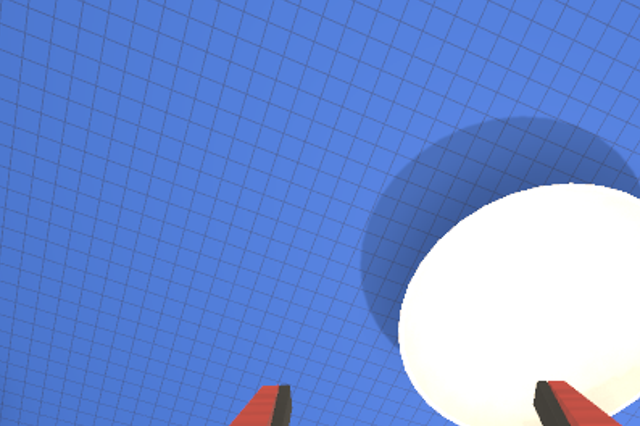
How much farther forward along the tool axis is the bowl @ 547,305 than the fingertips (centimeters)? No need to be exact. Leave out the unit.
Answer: 21
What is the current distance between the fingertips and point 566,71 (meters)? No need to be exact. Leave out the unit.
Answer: 0.24
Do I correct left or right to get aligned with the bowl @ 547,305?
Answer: right
